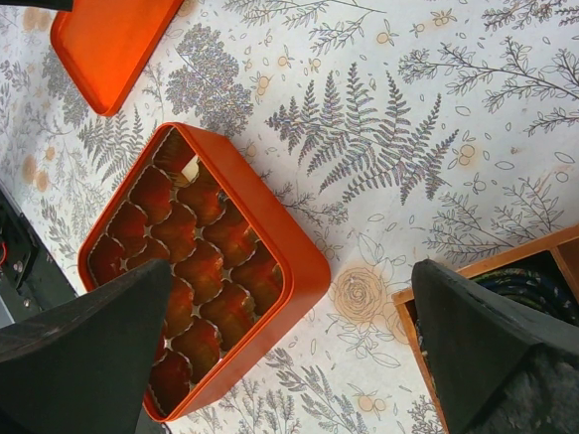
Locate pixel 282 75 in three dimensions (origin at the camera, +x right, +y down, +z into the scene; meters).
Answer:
(-0.006, -0.119, 0.363)

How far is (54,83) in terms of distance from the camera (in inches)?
22.27

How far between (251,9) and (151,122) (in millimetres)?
157

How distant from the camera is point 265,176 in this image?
368 mm

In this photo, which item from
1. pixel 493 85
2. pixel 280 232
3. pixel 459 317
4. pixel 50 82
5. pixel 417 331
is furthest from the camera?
pixel 50 82

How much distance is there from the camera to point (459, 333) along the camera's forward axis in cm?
10.8

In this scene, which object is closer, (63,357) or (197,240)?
(63,357)

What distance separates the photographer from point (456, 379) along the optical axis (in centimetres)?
11.1

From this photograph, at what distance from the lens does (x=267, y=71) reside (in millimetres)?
372

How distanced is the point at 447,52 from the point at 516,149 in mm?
82

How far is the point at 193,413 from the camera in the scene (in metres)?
0.40

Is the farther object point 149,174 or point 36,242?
point 36,242

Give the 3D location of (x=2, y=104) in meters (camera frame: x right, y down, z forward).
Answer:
(-0.432, -0.169, 0.644)

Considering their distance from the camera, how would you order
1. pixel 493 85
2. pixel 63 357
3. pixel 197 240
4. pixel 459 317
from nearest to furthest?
pixel 63 357
pixel 459 317
pixel 493 85
pixel 197 240

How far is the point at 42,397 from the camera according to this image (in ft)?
0.25

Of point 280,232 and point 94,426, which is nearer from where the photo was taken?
point 94,426

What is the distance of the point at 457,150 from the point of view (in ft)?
0.93

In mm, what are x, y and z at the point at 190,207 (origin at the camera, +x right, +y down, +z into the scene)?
(-82, -8, 358)

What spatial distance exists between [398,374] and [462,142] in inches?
6.47

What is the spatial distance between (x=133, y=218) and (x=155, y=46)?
19.2 cm

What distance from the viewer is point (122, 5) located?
19.09 inches

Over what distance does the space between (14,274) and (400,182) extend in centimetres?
54.6
